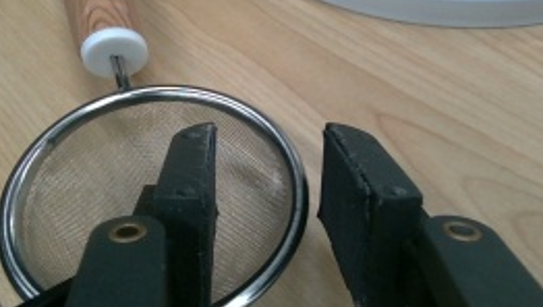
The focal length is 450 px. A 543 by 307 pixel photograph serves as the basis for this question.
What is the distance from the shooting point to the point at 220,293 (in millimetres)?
111

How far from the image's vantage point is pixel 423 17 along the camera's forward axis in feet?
0.507

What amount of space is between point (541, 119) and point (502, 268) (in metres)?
0.088

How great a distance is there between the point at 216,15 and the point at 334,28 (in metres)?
0.044

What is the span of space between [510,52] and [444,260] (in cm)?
10.9

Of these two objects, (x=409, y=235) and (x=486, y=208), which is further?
(x=486, y=208)

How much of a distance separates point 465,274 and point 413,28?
0.372ft

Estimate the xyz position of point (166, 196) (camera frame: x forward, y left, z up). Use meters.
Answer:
(0.073, 0.017, -0.007)

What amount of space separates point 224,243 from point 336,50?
76 mm

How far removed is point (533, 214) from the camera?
0.395 ft

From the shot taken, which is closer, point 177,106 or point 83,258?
point 83,258

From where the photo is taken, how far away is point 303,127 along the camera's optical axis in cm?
14.0

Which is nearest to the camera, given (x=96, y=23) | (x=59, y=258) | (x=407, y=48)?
(x=59, y=258)

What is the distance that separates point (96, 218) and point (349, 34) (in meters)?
0.102

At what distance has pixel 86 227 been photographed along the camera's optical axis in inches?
4.55

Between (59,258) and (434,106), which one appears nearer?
(59,258)

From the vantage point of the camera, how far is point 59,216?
11.6 cm

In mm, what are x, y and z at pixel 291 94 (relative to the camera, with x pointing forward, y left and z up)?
(146, -6, 19)

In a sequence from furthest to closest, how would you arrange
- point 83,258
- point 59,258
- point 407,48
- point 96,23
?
point 407,48
point 96,23
point 59,258
point 83,258

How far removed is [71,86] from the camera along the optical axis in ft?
0.511

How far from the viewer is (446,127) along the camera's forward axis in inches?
5.34

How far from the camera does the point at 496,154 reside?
13.0 cm

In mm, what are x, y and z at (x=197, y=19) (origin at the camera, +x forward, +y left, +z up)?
(168, 28, 50)
